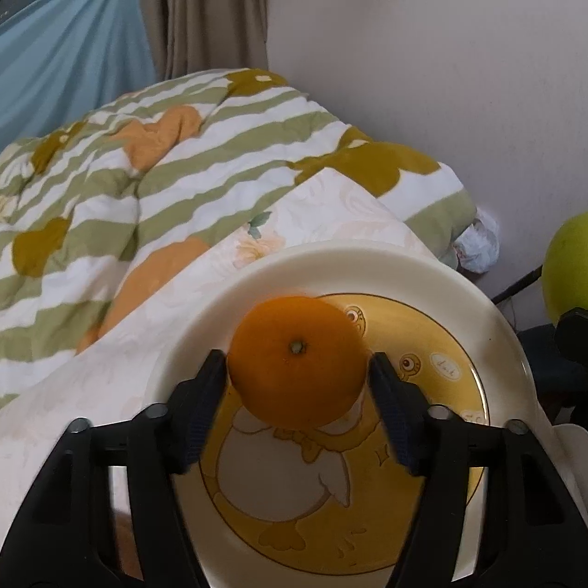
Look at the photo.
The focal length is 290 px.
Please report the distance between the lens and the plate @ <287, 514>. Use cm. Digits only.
10
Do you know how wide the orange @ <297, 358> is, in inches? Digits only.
2
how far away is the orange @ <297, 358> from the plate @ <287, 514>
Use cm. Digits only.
9
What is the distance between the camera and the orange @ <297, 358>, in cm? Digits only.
9
